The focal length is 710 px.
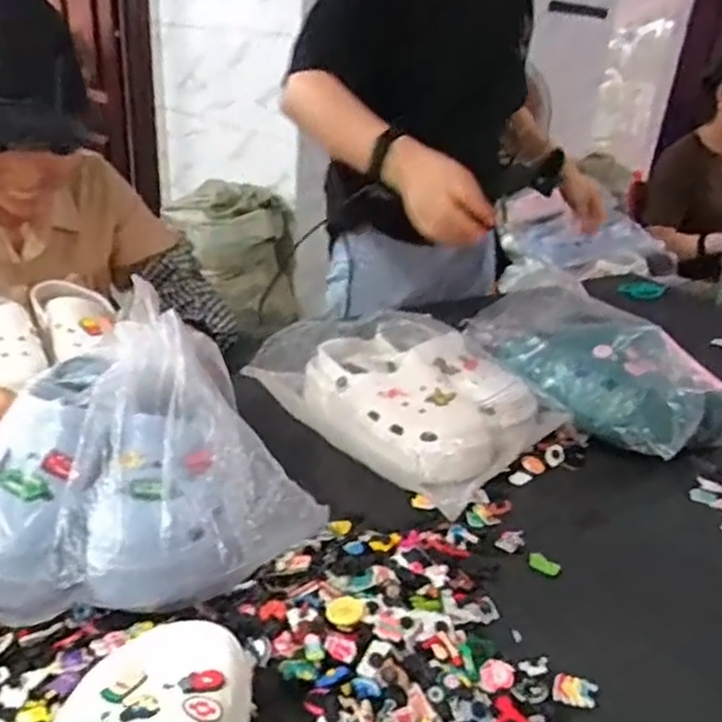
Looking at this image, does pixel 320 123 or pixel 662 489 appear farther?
pixel 320 123

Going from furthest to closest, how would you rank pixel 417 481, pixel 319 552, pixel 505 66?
1. pixel 505 66
2. pixel 417 481
3. pixel 319 552

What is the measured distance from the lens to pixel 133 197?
1.08 meters

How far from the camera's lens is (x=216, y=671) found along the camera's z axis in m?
0.41

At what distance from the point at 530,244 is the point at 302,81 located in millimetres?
1424

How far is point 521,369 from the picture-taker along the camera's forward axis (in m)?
0.95

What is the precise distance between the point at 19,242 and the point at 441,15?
86.5cm

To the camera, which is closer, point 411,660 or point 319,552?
point 411,660

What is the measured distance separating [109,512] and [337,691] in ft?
0.71

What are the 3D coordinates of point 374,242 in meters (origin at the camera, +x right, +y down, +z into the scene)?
(0.025, -0.224, 1.413)

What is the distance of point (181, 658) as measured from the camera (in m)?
0.42

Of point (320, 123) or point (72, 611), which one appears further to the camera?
point (320, 123)

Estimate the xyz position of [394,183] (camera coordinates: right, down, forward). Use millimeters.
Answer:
(43, -222, 944)

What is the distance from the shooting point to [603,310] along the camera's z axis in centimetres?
104.4

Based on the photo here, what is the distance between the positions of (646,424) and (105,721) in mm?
643

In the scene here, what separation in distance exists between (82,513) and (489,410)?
0.47 metres

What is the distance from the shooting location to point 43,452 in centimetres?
56.4

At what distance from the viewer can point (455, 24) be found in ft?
4.56

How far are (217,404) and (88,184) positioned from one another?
57.4 centimetres

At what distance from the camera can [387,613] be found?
561 millimetres

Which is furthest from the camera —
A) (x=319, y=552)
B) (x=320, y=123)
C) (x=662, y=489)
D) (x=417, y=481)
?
(x=320, y=123)

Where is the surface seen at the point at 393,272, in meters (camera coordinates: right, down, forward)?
(0.064, -0.168, 1.427)

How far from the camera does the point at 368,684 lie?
502 mm
